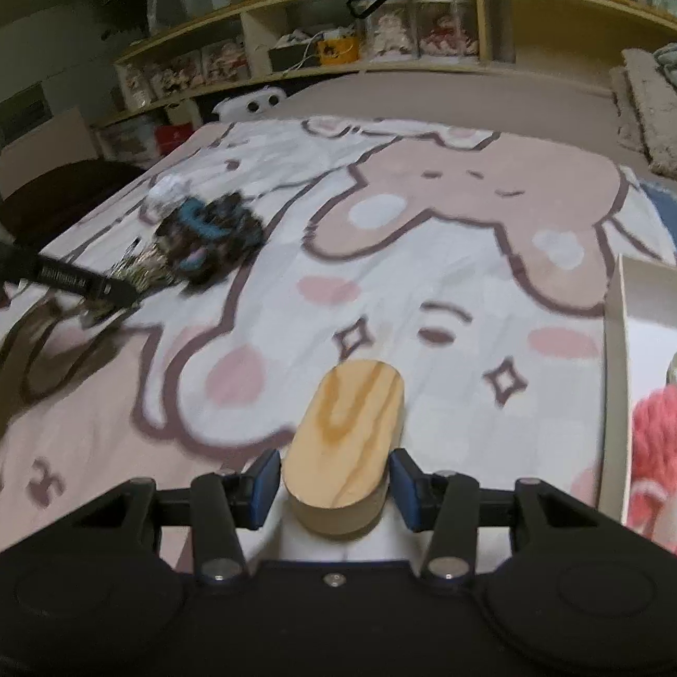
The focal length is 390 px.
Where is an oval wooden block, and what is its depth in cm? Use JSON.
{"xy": [345, 443], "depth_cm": 13.8}
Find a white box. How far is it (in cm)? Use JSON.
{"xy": [615, 375], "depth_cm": 17.1}
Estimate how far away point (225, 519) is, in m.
0.07
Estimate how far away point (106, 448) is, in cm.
20.4
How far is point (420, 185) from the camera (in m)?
0.36
